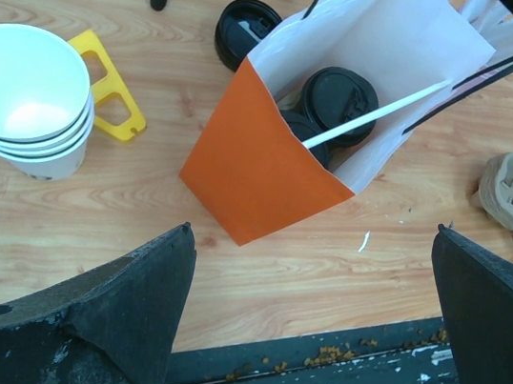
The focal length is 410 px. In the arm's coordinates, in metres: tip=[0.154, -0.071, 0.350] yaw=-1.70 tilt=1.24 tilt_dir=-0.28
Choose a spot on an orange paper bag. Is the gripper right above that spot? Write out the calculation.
Orange paper bag: at (384, 30)
Going straight down, the gripper lands at: (182, 290)
Error right in the picture ~ 0.139 m
Error up in the picture ~ 0.245 m
Picture right, in the arm's axes = (cos(yaw), sin(yaw)) = (cos(-1.70), sin(-1.70)) = (-0.129, -0.992)
Picture up, in the arm's axes = (-sin(yaw), cos(yaw)) = (0.992, -0.129)
Move = error right * picture right + error up * picture up = 0.139 * (-0.129, -0.992) + 0.245 * (0.992, -0.129) = (0.225, -0.169) m
Target = tip + move = (0.154, -0.071) + (0.225, -0.169) = (0.379, -0.240) m
Length of the move = sqrt(0.225**2 + (-0.169)**2) = 0.281 m
Lined up (within 0.02 m)? 0.281 >= 0.02, so no
